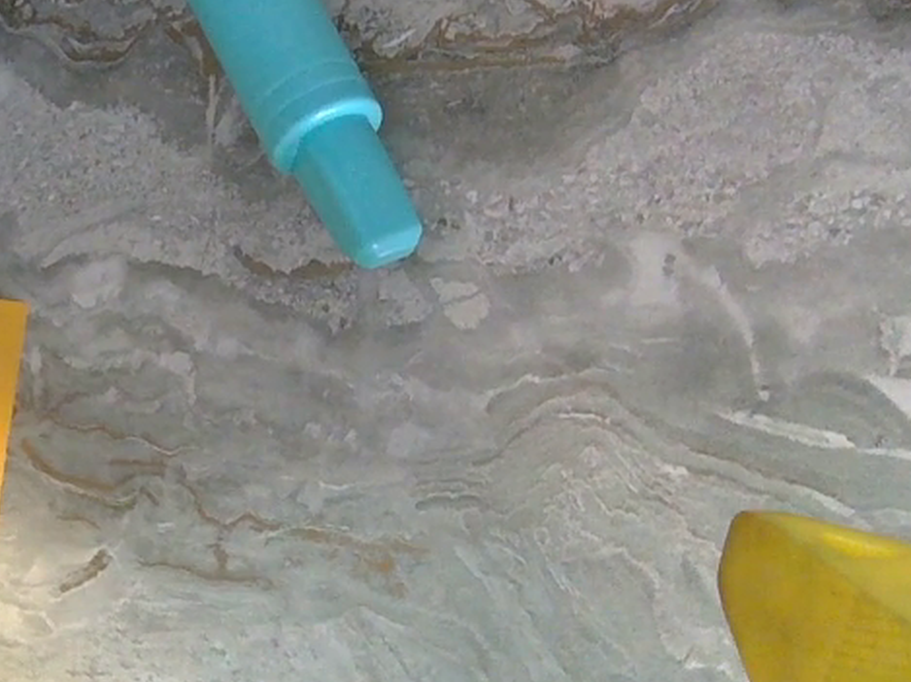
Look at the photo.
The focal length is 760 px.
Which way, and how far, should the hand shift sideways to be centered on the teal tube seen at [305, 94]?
left by 10 mm
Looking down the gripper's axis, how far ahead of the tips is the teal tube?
120 mm
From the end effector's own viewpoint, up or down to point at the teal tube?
up
